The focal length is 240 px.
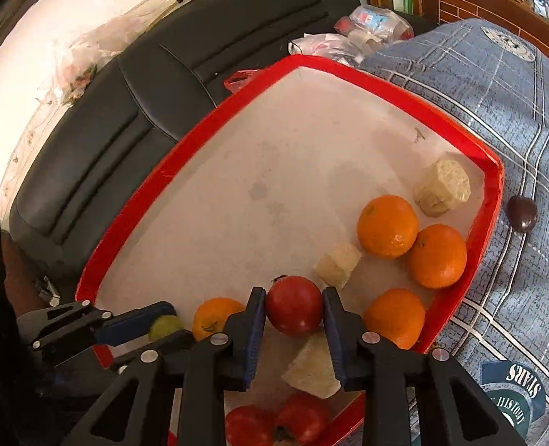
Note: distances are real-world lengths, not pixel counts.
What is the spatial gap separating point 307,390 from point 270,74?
229 mm

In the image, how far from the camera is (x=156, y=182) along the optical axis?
16.8 cm

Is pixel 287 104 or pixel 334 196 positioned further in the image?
pixel 287 104

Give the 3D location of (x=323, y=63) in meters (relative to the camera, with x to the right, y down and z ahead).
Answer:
(0.040, -0.140, 0.171)

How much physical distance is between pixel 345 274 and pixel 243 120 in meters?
0.149

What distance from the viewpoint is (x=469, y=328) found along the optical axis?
0.319ft

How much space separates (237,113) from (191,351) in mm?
178

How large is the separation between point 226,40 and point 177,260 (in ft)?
2.581

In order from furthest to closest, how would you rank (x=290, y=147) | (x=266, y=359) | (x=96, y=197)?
(x=96, y=197) > (x=290, y=147) > (x=266, y=359)

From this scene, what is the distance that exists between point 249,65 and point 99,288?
31.09 inches

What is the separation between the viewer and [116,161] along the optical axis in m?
0.651

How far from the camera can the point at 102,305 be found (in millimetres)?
163

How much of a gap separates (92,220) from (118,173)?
0.686 feet

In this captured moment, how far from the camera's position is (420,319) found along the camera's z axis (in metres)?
0.090

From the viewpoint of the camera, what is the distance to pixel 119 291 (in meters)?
0.165

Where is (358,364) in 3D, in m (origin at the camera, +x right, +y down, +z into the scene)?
(0.028, 0.047, 0.065)

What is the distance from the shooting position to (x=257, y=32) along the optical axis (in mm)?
630

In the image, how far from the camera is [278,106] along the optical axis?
18.8 cm

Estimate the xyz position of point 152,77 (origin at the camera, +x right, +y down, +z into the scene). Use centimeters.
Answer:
(-39.3, -45.9, 57.1)

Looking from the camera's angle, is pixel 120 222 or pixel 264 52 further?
pixel 264 52

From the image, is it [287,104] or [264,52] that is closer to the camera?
[287,104]

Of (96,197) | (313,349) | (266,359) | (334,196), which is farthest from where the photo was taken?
(96,197)

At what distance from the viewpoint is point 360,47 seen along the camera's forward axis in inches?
20.97
